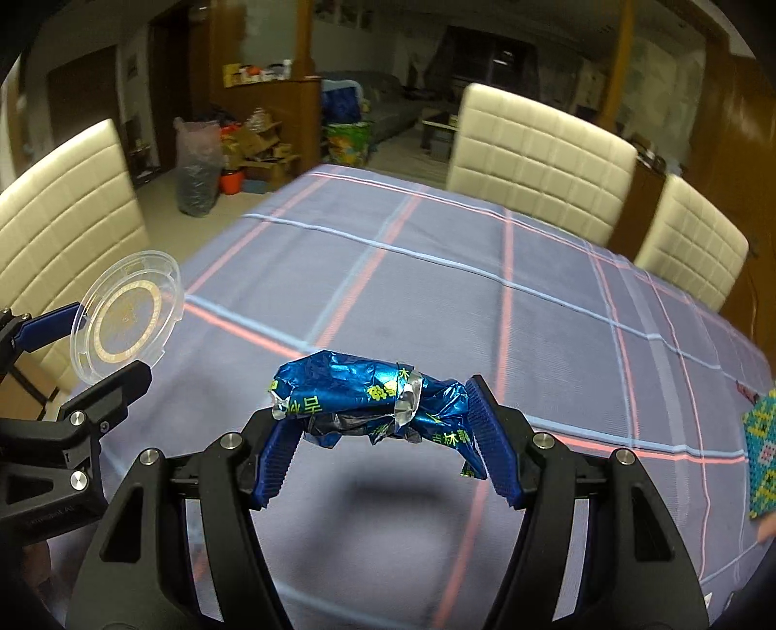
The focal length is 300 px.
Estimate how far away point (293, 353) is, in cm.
23.0
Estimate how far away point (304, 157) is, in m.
1.99
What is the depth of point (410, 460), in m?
0.18
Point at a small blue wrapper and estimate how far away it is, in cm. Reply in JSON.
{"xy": [346, 394], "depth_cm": 8.6}
